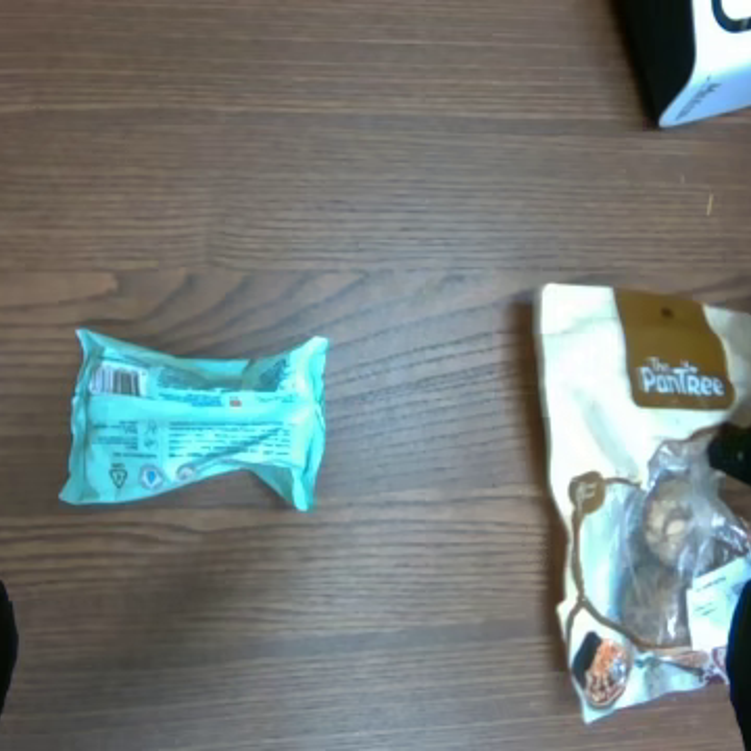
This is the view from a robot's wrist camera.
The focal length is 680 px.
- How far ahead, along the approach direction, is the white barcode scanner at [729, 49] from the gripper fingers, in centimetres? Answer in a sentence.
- Projected onto the approach axis, the distance from the fingertips to the white barcode scanner at [729, 49] comes to 31.6 cm.
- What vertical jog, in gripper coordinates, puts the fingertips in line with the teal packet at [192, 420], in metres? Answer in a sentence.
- The up/down move of the end effector in its own frame that lines it up with the teal packet at [192, 420] is 0.087 m down.
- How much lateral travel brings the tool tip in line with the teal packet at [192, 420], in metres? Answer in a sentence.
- In the left-right direction, the teal packet at [192, 420] is displaced from the claw by 0.080 m left.
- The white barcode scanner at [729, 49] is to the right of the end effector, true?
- Yes.
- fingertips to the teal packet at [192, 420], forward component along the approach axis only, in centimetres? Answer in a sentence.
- Projected onto the approach axis, the distance from the fingertips to the teal packet at [192, 420] comes to 20.7 cm.
